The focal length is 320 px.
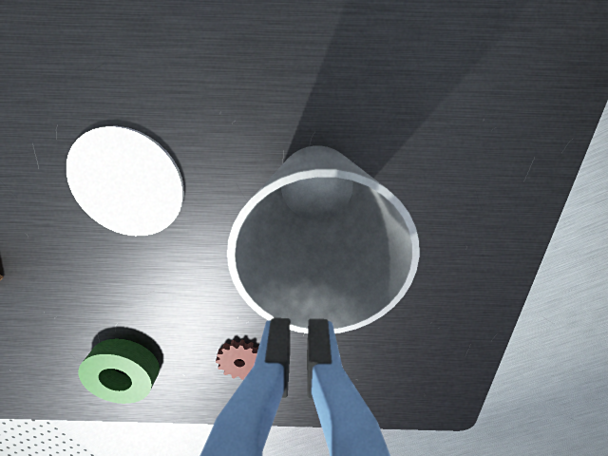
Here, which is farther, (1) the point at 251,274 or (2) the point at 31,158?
(2) the point at 31,158

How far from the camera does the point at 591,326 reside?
29.8 cm

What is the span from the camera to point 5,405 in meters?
0.358

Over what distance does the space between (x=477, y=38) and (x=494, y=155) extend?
0.079 metres

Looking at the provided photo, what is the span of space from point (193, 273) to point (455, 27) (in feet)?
0.863

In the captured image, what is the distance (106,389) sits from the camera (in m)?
0.316

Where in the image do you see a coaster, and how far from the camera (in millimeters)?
(124,180), 237 millimeters

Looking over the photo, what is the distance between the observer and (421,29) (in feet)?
0.646

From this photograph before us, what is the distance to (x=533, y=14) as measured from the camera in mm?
193

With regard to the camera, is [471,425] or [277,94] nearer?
[277,94]

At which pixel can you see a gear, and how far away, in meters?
(232, 356), 0.310 meters

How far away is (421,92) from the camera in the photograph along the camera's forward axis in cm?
21.2

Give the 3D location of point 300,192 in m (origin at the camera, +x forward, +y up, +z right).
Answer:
(0.240, 0.027, -0.002)

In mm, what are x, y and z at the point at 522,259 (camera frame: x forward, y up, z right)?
(267, -27, 184)

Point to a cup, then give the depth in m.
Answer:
[323, 244], 0.221 m

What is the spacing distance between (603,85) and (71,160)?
369 millimetres

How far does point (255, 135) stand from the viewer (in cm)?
22.6

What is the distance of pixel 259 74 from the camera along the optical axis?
0.685 ft

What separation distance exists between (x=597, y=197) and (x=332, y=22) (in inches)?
9.25

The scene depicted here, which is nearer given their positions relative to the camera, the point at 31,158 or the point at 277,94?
the point at 277,94
